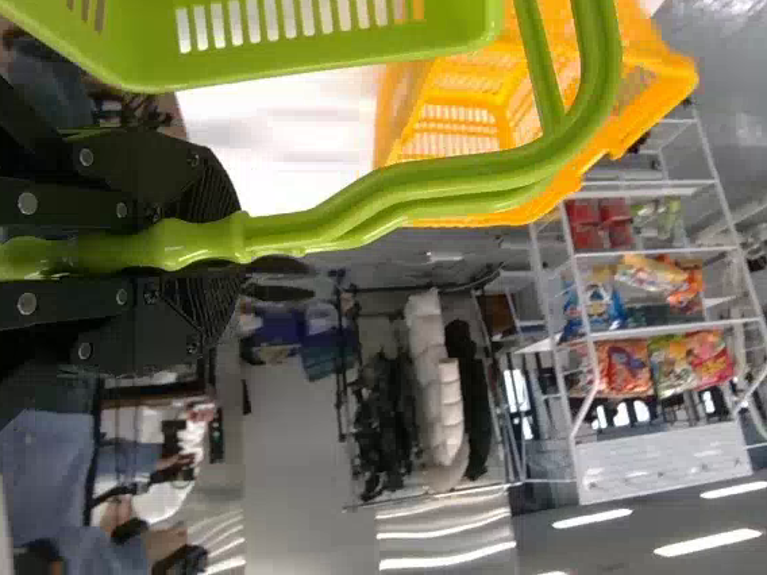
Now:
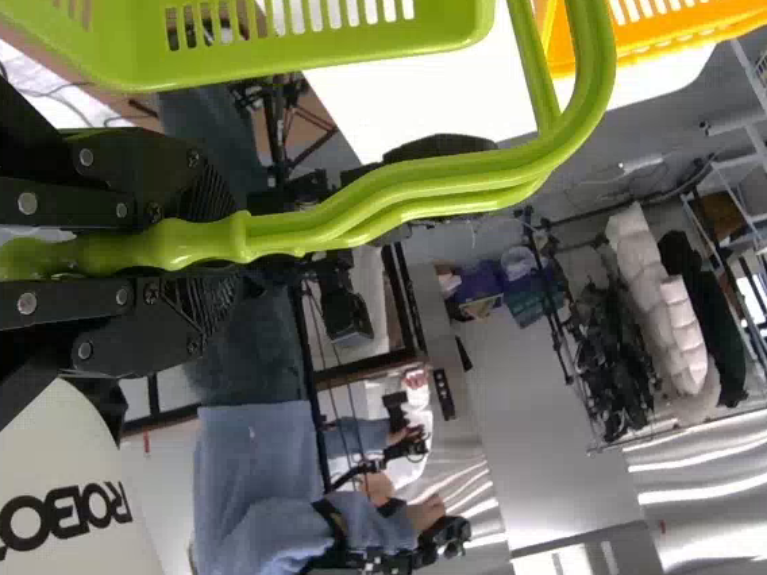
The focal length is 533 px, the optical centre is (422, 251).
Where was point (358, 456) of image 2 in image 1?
[124, 477]
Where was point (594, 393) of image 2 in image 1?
[362, 453]
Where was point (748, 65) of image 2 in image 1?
hidden
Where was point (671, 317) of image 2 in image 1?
[442, 394]
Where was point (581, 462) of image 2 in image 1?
[336, 521]
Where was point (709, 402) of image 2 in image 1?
[456, 474]
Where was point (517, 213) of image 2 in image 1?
[331, 273]
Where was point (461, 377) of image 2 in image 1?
[238, 420]
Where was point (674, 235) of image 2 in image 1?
[459, 323]
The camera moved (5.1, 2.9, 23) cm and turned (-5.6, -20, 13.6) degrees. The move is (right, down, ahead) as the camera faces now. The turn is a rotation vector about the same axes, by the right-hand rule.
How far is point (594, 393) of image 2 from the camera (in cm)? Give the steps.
Match in image 1: (362, 453)
Lens distortion: small
Corrected for the turn = (362, 453) rotated by (5.6, 20, -13.6) degrees = (592, 388)
Shift in y = 388 − 393 = -5 px, too small to triangulate
Depth by eye ≈ 315.4 cm
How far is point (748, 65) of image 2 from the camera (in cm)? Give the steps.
Match in image 1: hidden, so can't triangulate
Depth by eye ≈ 158.2 cm
